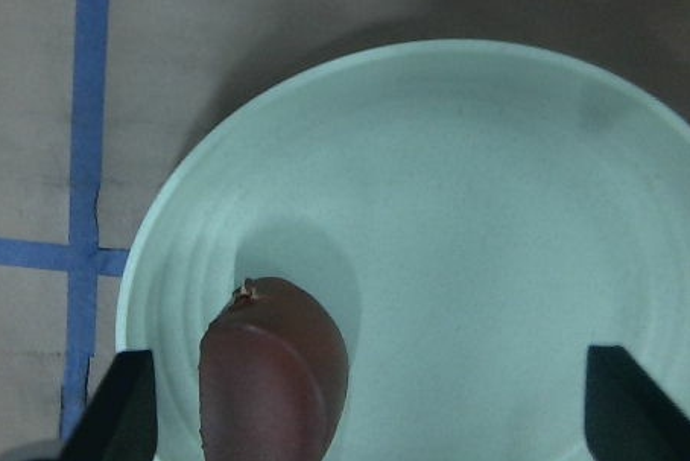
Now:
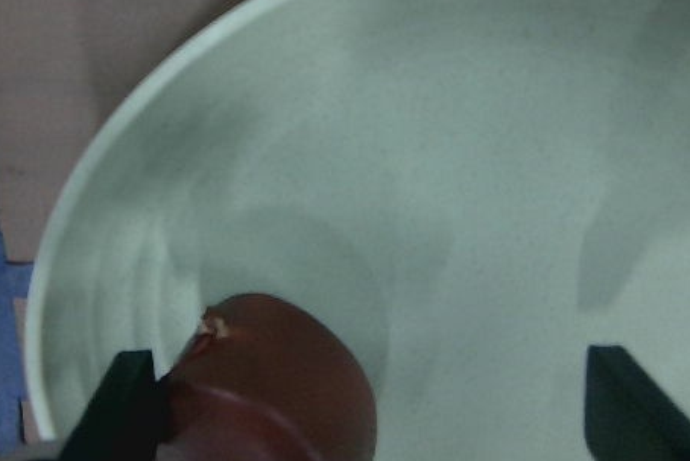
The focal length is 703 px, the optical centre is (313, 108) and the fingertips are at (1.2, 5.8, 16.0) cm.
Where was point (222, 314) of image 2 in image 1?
[254, 284]
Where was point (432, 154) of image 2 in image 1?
[397, 188]
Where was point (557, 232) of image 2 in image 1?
[480, 249]
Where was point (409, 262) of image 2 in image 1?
[378, 264]
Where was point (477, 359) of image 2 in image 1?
[423, 340]
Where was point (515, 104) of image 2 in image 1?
[453, 158]
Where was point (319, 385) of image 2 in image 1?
[313, 335]
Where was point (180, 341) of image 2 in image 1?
[213, 312]
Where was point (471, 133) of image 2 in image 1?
[424, 175]
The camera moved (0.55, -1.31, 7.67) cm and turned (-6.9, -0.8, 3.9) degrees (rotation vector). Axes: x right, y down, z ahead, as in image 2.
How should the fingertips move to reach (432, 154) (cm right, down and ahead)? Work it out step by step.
Same point in image 1: (397, 188)
Lens distortion: small
Without the rotation = (397, 188) rotated by (6.9, 0.8, -3.9) degrees = (409, 97)
Shift in y = 97 − 154 = -57 px
Pixels from centre = 97 − 108 = -11 px
Depth = (focal length × move down − pixels from centre × move ahead) / shift = (703 × (-1.31) − (-11) × 7.67) / (-57) = (-920.93 − (-84.37)) / (-57) = -836.56 / (-57) = 14.7 cm
Right of the camera = (x − centre x) × depth / focal length = (432 − 313) × 14.7 / 703 = 2.5 cm
Down from the camera = (y − centre y) × depth / focal length = (154 − 108) × 14.7 / 703 = 1.0 cm
Offset = (right, down, depth) − fingertips = (2.5, 1.0, 14.7) − (1.2, 5.8, 16.0) = (1.3, -4.8, -1.3) cm
Is that point where the fingertips would close? no
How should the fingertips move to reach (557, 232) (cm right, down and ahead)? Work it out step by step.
Same point in image 1: (480, 249)
Lens distortion: small
Without the rotation = (480, 249) rotated by (6.9, 0.8, -3.9) degrees = (494, 151)
Shift in y = 151 − 232 = -81 px
Pixels from centre = 151 − 108 = 43 px
Depth = (focal length × move down − pixels from centre × move ahead) / shift = (703 × (-1.31) − 43 × 7.67) / (-81) = (-920.93 − 329.81) / (-81) = -1250.74 / (-81) = 15.4 cm
Right of the camera = (x − centre x) × depth / focal length = (557 − 313) × 15.4 / 703 = 5.3 cm
Down from the camera = (y − centre y) × depth / focal length = (232 − 108) × 15.4 / 703 = 2.7 cm
Offset = (right, down, depth) − fingertips = (5.3, 2.7, 15.4) − (1.2, 5.8, 16.0) = (4.1, -3.1, -0.6) cm
Is that point where the fingertips would close? no
